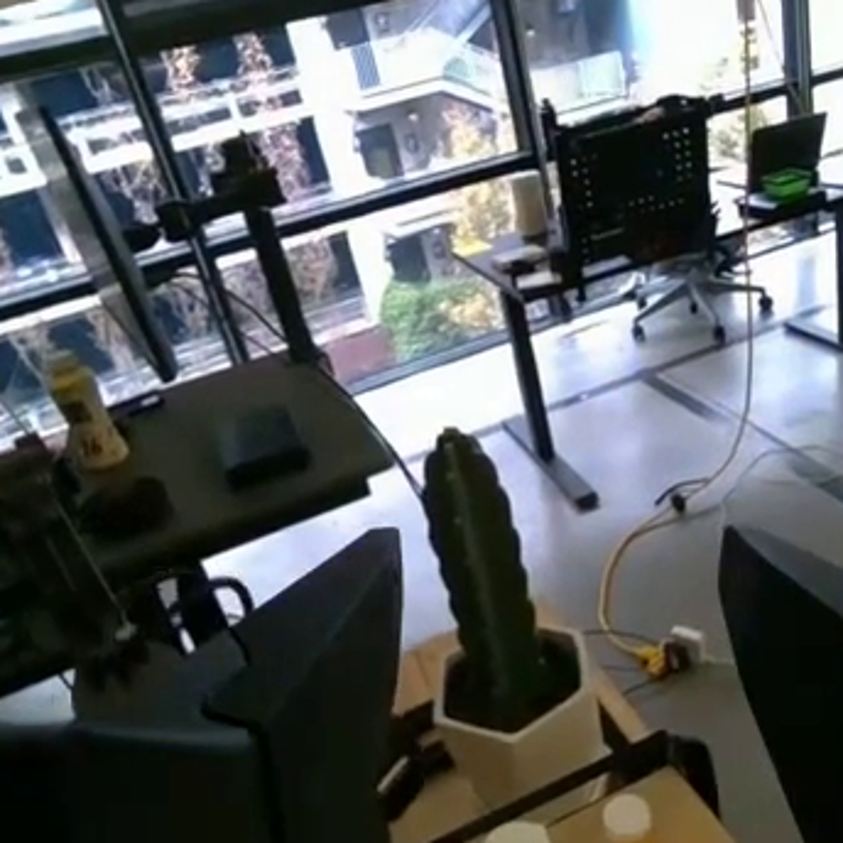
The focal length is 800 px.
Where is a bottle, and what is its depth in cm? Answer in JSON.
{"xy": [99, 449], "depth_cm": 118.2}
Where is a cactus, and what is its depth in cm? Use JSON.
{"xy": [474, 540], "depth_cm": 59.6}
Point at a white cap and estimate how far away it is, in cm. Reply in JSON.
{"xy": [626, 812], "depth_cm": 45.2}
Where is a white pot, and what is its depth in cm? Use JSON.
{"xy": [513, 763], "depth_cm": 60.8}
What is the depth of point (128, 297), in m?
0.887
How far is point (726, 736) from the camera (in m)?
1.743
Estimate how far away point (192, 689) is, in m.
0.064
